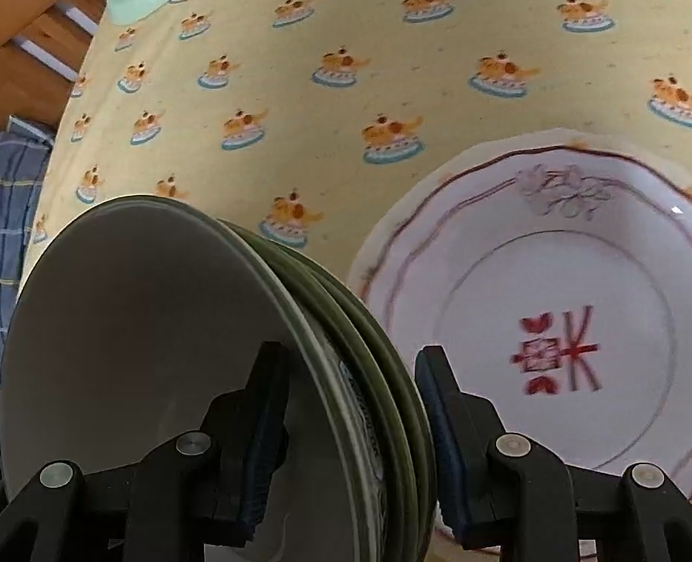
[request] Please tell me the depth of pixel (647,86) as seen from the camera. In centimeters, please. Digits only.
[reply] 21.6
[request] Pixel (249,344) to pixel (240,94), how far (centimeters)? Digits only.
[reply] 26.2
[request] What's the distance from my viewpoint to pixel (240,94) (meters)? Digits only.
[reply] 0.329
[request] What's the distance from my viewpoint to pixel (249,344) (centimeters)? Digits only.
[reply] 13.0
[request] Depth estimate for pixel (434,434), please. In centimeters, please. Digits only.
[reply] 9.7
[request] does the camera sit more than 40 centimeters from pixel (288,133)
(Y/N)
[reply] N
